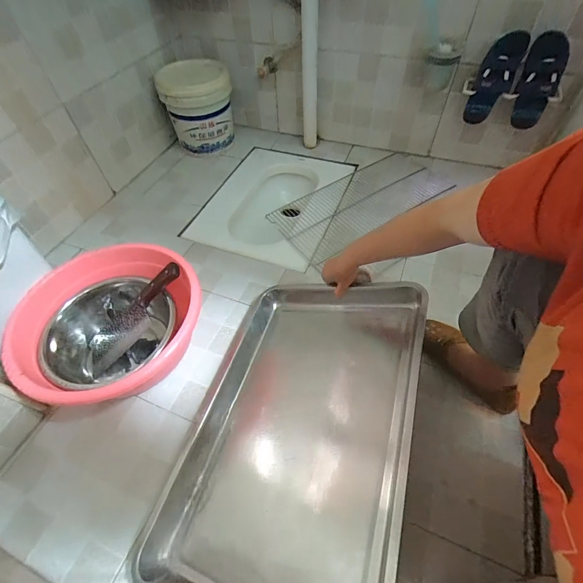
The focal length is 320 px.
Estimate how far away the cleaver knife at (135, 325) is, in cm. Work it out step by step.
Opposite edges: (90, 357), (179, 270)
True span across the line of sight ≈ 27.8 cm
Apparent span = √((179 − 90)² + (357 − 270)²) = 124 px
Depth = focal length × true span ÷ apparent span = 320 × 27.8 ÷ 124 = 71.7 cm
